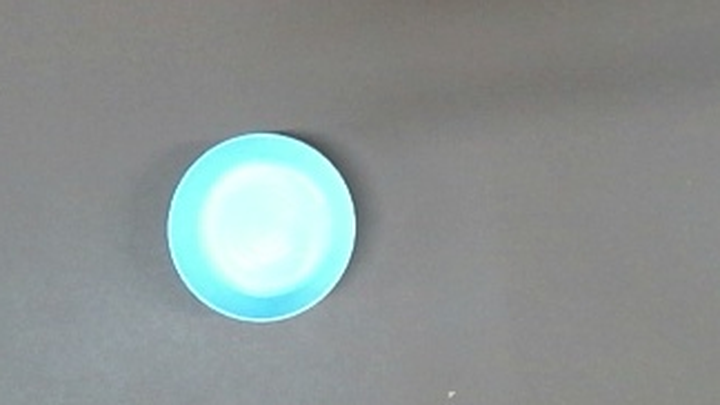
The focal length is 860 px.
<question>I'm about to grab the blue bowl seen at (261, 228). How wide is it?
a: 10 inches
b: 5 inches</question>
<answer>b</answer>
